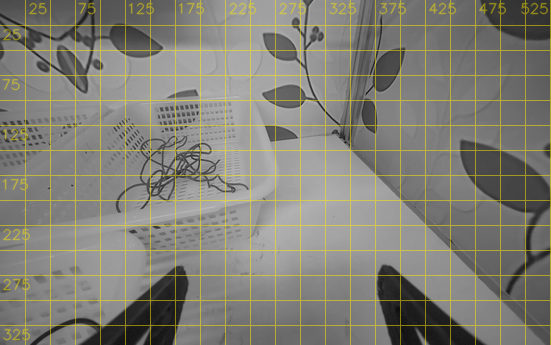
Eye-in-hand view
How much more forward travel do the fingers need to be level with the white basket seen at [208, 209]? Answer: 6.9 cm
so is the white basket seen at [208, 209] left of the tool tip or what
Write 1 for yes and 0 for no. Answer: 1
